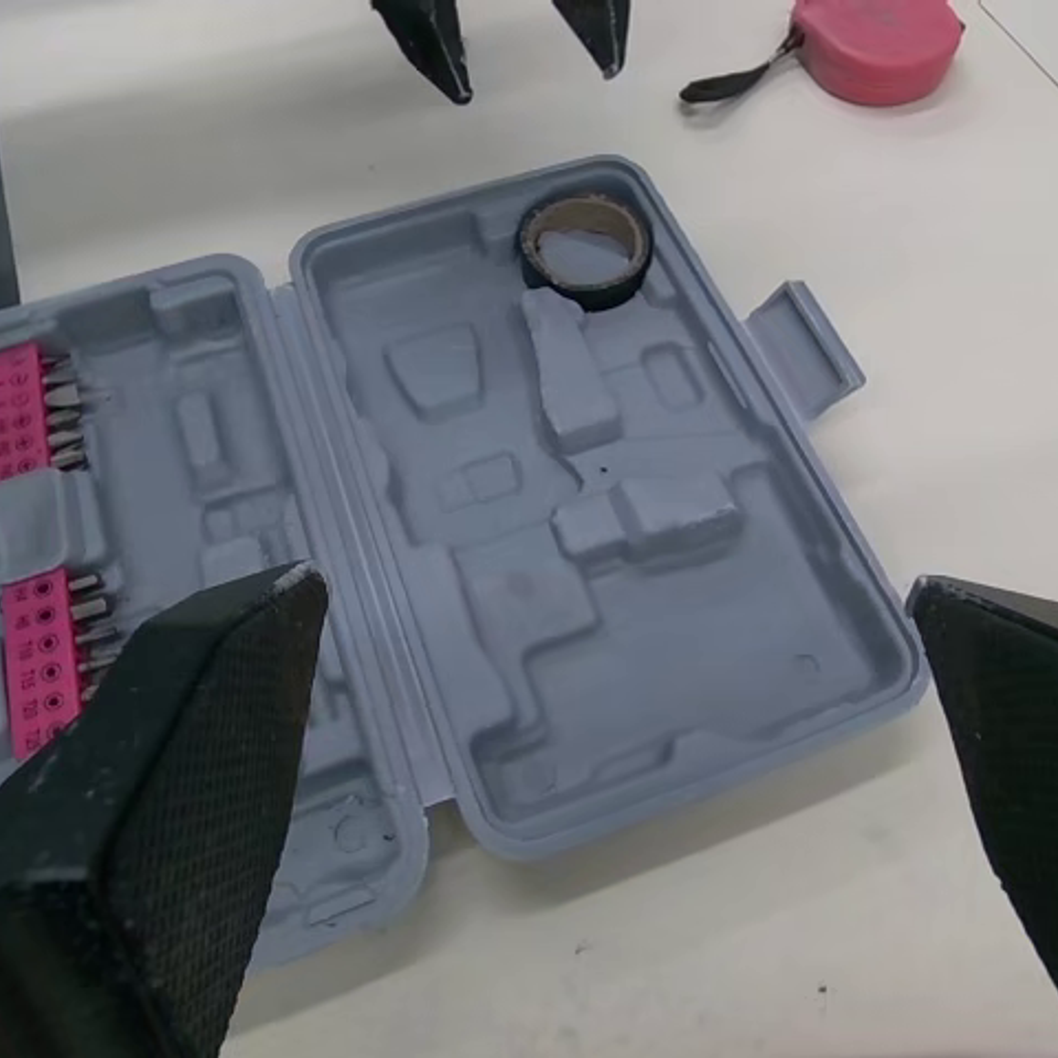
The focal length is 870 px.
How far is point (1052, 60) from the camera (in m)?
0.353
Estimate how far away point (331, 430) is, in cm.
24.3
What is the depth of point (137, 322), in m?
0.265
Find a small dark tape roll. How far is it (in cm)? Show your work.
Position in the image: (598, 214)
Opposite edges: (522, 222), (647, 273)
Size in pixels = √((647 − 522)² + (273 − 222)²) = 135 px
Physical size ≈ 4.4 cm
Depth = focal length × physical size / size in pixels = 870 × 4.4 / 135 = 28.4 cm
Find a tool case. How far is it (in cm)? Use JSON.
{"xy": [613, 600], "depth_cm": 22.9}
